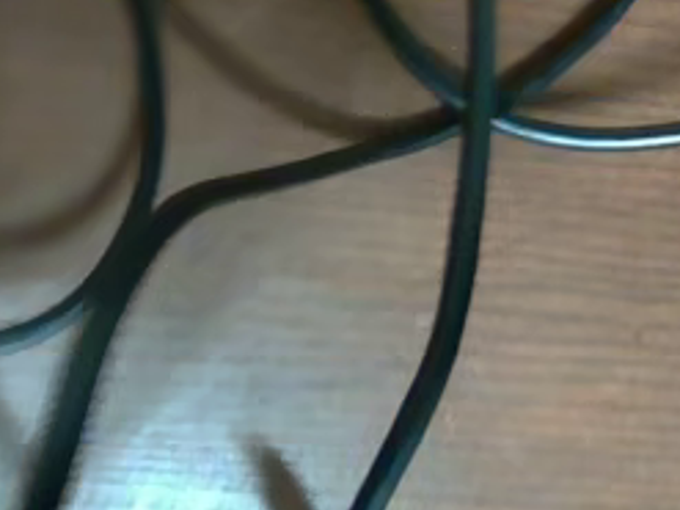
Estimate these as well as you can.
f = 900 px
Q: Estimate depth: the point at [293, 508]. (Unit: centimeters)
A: 19.4 cm.
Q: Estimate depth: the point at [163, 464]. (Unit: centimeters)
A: 18.5 cm.
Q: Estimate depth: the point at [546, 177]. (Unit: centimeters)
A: 19.6 cm.
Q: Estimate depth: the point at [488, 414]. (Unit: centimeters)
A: 20.3 cm.
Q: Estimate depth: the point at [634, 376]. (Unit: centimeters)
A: 21.0 cm.
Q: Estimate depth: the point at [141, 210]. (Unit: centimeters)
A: 17.5 cm.
